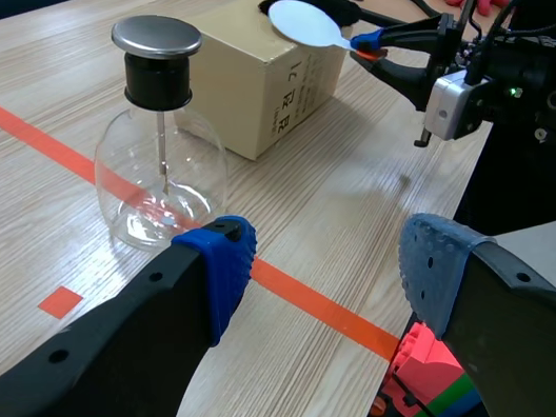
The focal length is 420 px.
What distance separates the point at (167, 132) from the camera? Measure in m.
0.265 metres, roughly.
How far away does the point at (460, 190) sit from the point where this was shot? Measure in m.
It's 0.417 metres away.
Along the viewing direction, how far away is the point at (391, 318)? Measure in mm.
It's roughly 303 millimetres from the lens.
